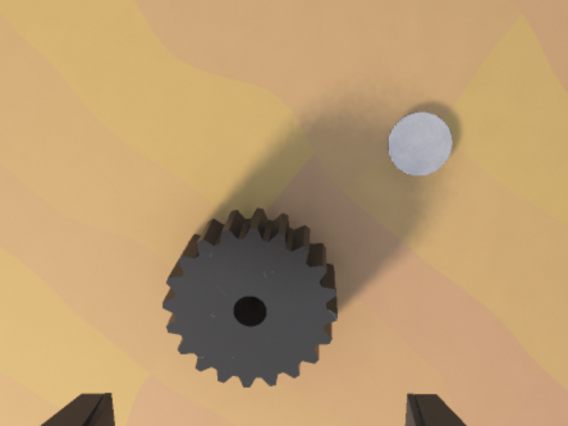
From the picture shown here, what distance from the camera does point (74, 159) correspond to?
0.728ft

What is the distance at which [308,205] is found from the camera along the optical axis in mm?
222

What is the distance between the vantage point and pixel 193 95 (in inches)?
8.42

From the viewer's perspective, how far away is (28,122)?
21.9cm

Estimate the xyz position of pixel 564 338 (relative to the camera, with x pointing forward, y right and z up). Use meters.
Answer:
(0.231, 0.100, -0.045)

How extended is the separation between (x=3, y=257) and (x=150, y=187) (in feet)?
0.194

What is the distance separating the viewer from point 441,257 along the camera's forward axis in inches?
8.86

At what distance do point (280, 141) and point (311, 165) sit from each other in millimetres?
13

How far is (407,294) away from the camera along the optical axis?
230mm

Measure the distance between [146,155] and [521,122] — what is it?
0.399 ft

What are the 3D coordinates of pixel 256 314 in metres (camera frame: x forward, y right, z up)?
(0.221, -0.009, -0.034)

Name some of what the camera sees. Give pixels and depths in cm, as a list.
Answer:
- coin [420, 143]: 21.2 cm
- gear [247, 323]: 21.4 cm

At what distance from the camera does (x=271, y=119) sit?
21.5 centimetres

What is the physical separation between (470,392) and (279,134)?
0.117 m

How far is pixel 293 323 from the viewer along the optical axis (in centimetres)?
21.1
